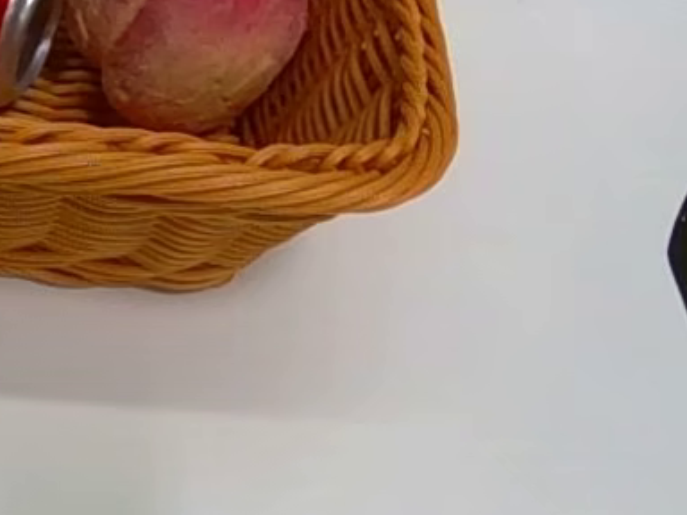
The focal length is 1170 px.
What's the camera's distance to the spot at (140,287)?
35.4 centimetres

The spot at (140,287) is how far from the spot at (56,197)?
7.5 centimetres

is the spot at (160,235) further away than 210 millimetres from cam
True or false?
true

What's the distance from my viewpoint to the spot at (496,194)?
42.8 centimetres

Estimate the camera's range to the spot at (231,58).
33.3 centimetres

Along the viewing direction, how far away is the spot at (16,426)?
31.2 centimetres

